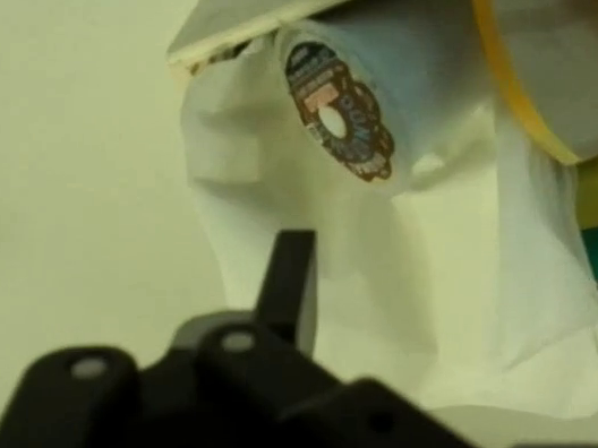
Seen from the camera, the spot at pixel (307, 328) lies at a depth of 5.5 inches.
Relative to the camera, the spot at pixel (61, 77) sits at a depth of 11.4 inches.
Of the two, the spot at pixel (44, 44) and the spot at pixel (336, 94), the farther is the spot at pixel (44, 44).
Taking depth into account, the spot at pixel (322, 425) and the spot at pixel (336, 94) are 4.8 inches apart.
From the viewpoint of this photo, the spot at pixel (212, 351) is 4.6 inches away.
